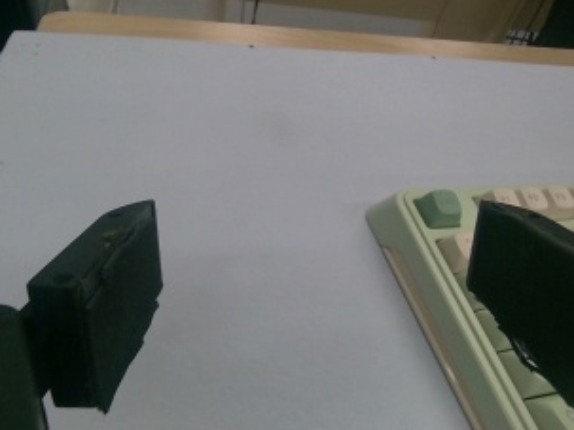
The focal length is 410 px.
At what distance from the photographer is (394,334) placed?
0.636 feet

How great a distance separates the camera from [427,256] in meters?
0.197

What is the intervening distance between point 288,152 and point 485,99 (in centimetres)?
23.0

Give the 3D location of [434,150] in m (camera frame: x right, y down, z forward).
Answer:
(0.111, -0.049, 0.314)

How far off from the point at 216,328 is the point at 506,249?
0.405ft

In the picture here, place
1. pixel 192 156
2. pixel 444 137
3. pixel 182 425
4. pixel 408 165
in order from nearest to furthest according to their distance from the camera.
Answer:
pixel 182 425, pixel 192 156, pixel 408 165, pixel 444 137

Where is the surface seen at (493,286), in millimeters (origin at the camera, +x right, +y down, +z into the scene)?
(47, 16, 95)

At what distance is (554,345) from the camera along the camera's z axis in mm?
79

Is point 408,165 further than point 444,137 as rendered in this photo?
No

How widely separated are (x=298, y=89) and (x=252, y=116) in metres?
0.062

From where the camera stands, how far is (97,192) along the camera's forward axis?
0.724 feet

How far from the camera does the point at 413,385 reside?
17.7cm

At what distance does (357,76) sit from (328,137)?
11.1cm

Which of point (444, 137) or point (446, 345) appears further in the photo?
point (444, 137)

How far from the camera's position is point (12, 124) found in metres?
0.248

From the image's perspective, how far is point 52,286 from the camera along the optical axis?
0.063 meters

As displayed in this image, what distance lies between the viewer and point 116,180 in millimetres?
230

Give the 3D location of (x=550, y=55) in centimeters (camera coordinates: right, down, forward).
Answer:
(35.9, -21.7, 57.1)

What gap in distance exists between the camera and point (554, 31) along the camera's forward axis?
135.7 centimetres

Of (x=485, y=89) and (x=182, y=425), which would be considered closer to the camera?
(x=182, y=425)

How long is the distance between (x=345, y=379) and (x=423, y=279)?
6.2 cm

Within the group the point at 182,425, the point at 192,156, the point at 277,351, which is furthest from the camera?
the point at 192,156

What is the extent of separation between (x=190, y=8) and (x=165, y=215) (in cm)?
153.7
